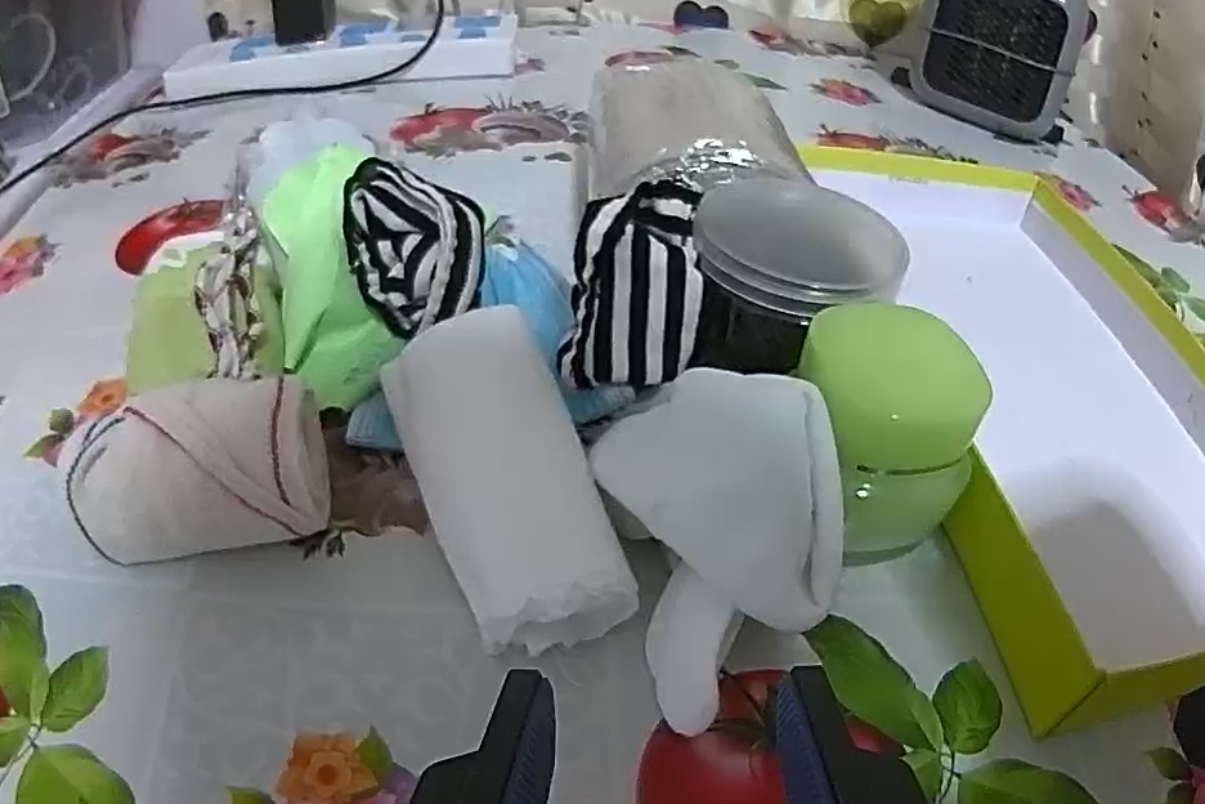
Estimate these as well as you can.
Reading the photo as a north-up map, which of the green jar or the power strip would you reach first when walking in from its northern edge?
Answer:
the power strip
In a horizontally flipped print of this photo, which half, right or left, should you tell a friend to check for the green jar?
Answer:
left
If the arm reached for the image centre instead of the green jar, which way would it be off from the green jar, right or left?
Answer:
left
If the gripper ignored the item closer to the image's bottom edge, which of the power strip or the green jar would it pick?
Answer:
the power strip
